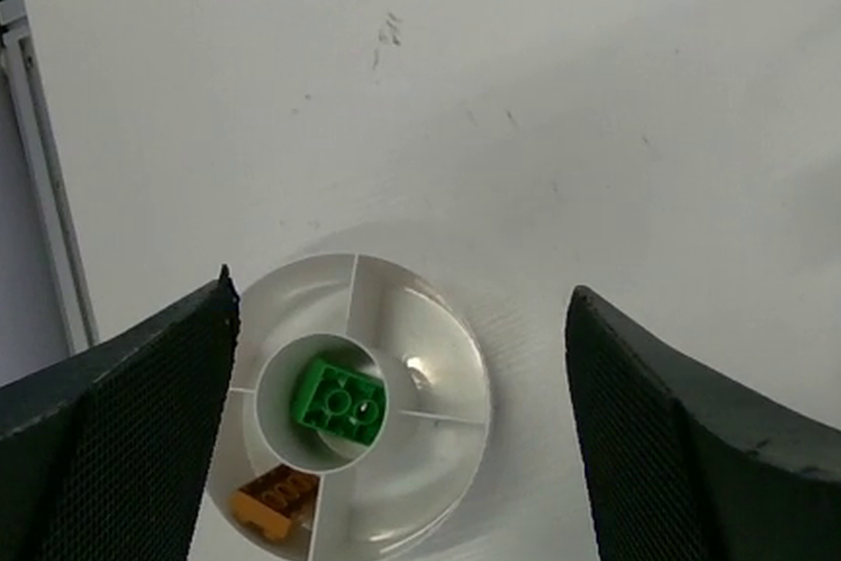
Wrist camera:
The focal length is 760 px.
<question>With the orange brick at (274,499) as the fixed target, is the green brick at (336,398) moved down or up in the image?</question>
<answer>Down.</answer>
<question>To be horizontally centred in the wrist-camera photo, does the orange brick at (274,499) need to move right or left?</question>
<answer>Right.</answer>
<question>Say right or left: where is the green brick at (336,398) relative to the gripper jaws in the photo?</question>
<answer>Left.</answer>
